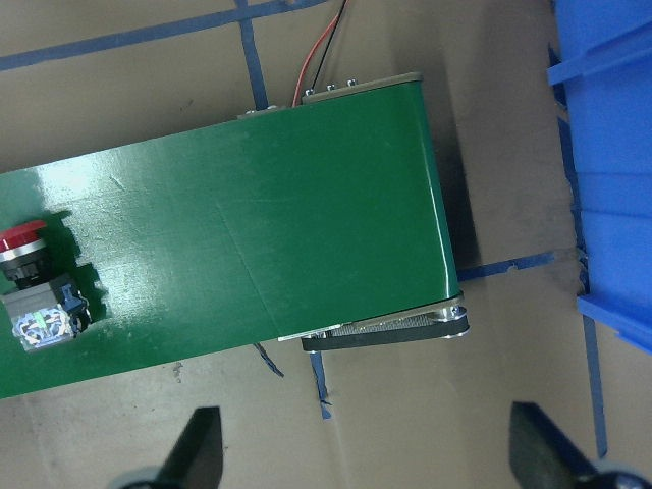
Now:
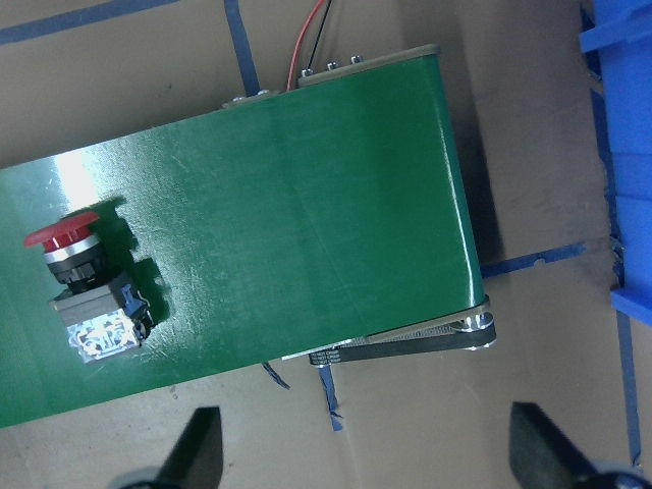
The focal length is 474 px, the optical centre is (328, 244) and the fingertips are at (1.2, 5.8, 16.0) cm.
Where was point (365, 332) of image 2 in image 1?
[346, 320]
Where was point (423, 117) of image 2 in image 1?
[406, 134]
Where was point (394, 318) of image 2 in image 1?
[374, 307]
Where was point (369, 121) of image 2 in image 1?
[357, 136]
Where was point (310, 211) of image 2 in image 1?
[294, 215]
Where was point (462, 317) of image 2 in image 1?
[438, 308]
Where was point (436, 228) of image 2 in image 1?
[416, 228]
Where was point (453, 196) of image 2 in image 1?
[432, 201]
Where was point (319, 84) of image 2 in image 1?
[318, 102]
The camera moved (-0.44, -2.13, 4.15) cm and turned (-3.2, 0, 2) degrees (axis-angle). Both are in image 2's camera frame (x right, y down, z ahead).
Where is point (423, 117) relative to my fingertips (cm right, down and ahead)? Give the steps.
Same point in image 1: (406, 134)
Lens distortion: small
Corrected for the turn = (406, 134) rotated by (3.2, 0, -2) degrees = (403, 103)
Shift in x = 403 - 423 = -20 px
Pixels from centre = 403 - 328 = 75 px
Depth = (focal length · move right - pixels from centre · move ahead) / shift = (474 · (-0.44) - 75 · 4.15) / (-20) = (-208.56 - 311.25) / (-20) = -519.81 / (-20) = 26.0 cm
Right of the camera = (x - centre x) · depth / focal length = (423 - 328) · 26.0 / 474 = 5.2 cm
Down from the camera = (y - centre y) · depth / focal length = (117 - 244) · 26.0 / 474 = -7.0 cm
Offset = (right, down, depth) - fingertips = (5.2, -7.0, 26.0) - (1.2, 5.8, 16.0) = (4.0, -12.8, 10.0) cm
Is that point where the fingertips would close? no
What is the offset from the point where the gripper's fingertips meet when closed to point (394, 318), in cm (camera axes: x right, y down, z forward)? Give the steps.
Same point in image 1: (374, 307)
Lens distortion: small
Corrected for the turn = (374, 307) rotated by (3.2, 0, -2) degrees = (375, 279)
Shift in y = 279 - 318 = -39 px
Pixels from centre = 279 - 244 = 35 px
Depth = (focal length · move down - pixels from centre · move ahead) / shift = (474 · (-2.13) - 35 · 4.15) / (-39) = (-1009.62 - 145.25) / (-39) = -1154.87 / (-39) = 29.6 cm
Right of the camera = (x - centre x) · depth / focal length = (394 - 328) · 29.6 / 474 = 4.1 cm
Down from the camera = (y - centre y) · depth / focal length = (318 - 244) · 29.6 / 474 = 4.6 cm
Offset = (right, down, depth) - fingertips = (4.1, 4.6, 29.6) - (1.2, 5.8, 16.0) = (2.9, -1.2, 13.6) cm
Is that point where the fingertips would close? no
